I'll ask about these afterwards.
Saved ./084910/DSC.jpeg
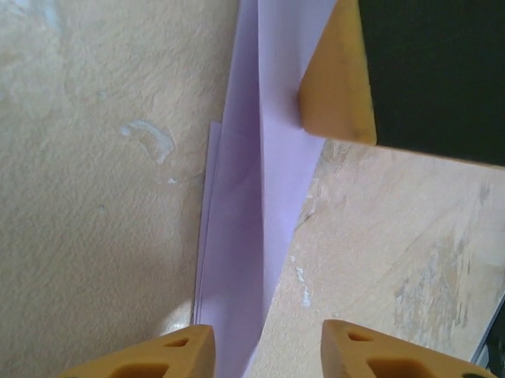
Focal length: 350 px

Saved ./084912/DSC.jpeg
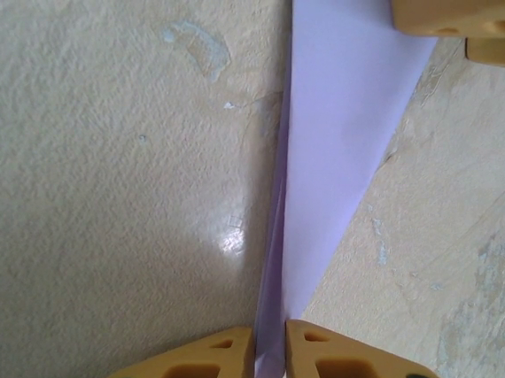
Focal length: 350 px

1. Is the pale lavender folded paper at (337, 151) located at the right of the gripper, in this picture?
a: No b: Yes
b: Yes
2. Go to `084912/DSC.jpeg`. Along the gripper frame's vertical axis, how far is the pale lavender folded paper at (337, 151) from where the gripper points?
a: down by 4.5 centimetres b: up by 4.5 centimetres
b: up by 4.5 centimetres
